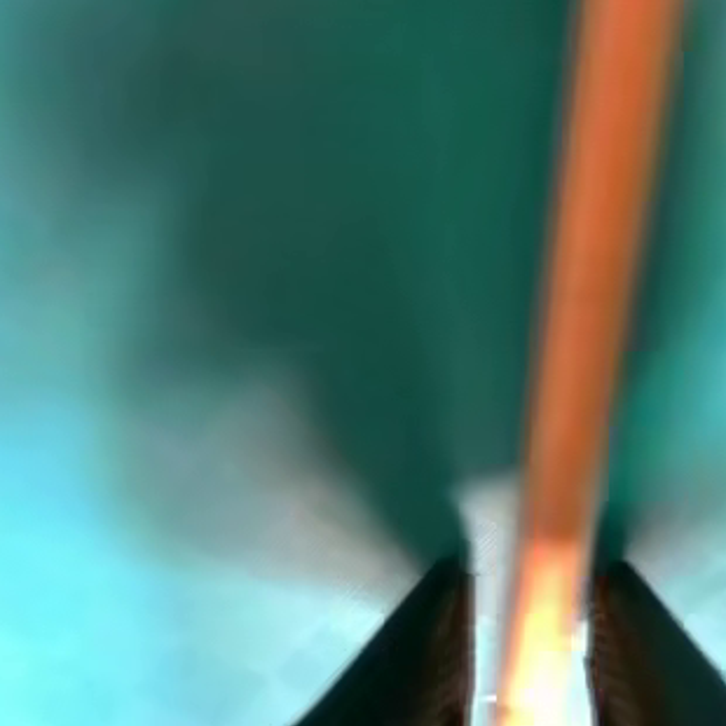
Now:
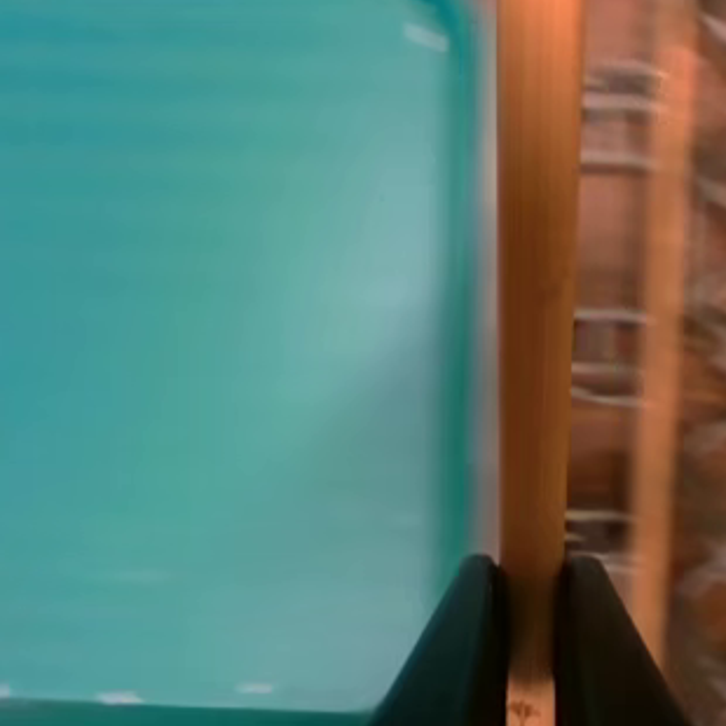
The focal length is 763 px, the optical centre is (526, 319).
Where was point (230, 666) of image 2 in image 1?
out of view
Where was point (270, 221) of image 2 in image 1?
out of view
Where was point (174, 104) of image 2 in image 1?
out of view
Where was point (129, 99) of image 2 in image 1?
out of view
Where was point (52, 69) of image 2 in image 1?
out of view
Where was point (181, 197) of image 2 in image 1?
out of view
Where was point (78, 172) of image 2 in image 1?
out of view
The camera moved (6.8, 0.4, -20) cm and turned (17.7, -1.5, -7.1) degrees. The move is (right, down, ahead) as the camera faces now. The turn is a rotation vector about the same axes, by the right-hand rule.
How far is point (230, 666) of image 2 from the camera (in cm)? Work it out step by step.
Same point in image 1: out of view, so can't triangulate
Estimated depth ~ 28.6 cm
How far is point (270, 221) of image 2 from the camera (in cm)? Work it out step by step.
Same point in image 1: out of view, so can't triangulate
Estimated depth ~ 27.0 cm
